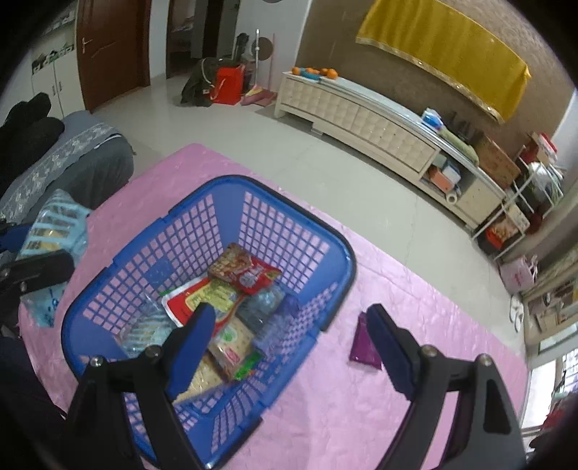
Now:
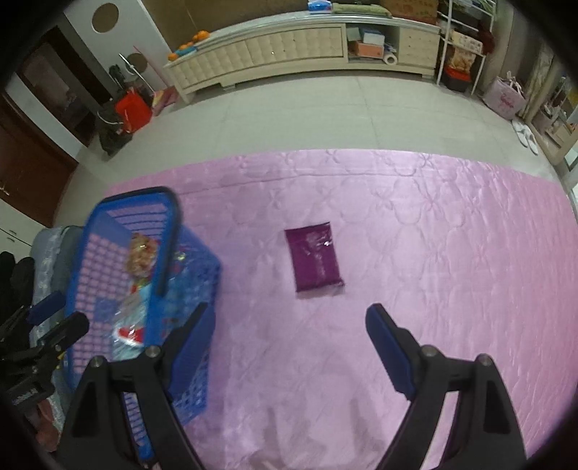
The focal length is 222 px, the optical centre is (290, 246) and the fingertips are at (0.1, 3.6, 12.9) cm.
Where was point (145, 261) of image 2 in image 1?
[230, 269]
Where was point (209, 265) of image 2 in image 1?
[293, 304]
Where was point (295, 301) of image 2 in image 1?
[344, 365]
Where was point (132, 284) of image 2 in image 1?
[205, 276]
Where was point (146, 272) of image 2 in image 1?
[228, 278]
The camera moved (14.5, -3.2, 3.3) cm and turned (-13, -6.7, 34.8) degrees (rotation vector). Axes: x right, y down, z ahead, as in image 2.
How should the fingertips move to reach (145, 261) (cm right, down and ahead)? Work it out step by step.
Same point in image 1: (230, 269)
Lens distortion: too large to triangulate
Depth ≈ 22.0 cm
Right of the camera ≈ -17.0 cm
Down from the camera ≈ 1.8 cm
Offset = (right, down, depth) - fingertips = (-17.0, 1.8, 22.0) - (0.1, 3.6, 12.9) = (-17.1, -1.8, 9.1) cm
Between the fingers? no
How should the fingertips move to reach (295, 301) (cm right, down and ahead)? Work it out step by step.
Same point in image 1: (344, 365)
Lens distortion: too large to triangulate
Depth ≈ 21.1 cm
Right of the camera ≈ 0.5 cm
Down from the camera ≈ 5.4 cm
Offset = (right, down, depth) - fingertips = (0.5, 5.4, 21.1) - (0.1, 3.6, 12.9) = (0.4, 1.8, 8.2) cm
Between the fingers? no
